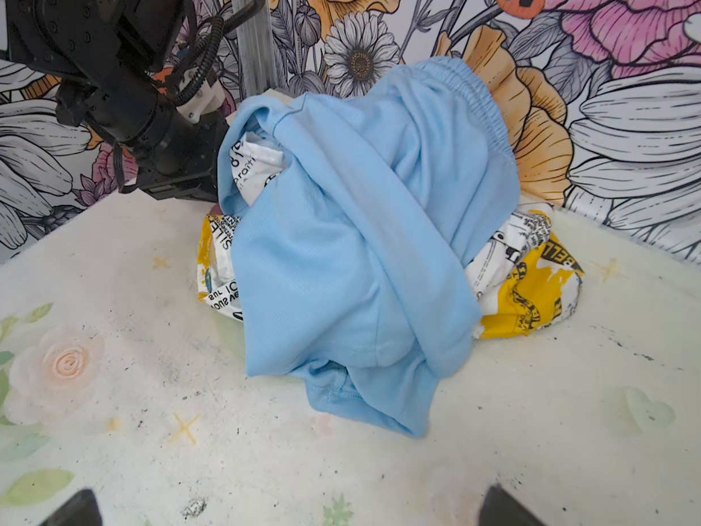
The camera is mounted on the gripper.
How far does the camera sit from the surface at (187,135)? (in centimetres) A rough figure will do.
34 centimetres
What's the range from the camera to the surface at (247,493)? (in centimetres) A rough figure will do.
27 centimetres
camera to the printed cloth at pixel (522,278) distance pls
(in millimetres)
341 millimetres
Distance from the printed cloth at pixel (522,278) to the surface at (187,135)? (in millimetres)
315 millimetres
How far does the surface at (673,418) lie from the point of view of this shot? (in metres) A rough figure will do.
0.34 metres
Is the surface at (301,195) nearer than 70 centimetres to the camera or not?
yes
